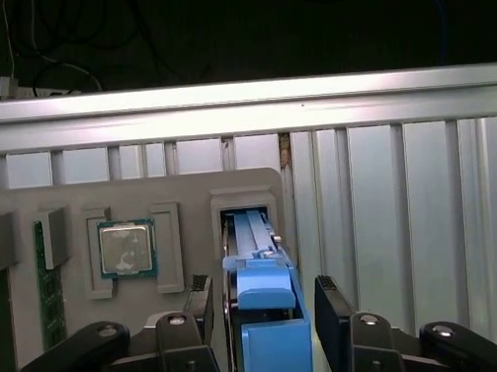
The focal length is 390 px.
In standard image coordinates, is the x value of the square silver processor chip located at [128, 248] less than half the image width?
=> yes
Is the pale grey moulded holder located at [26, 205]'s pixel x-coordinate less than half the image width?
=> yes
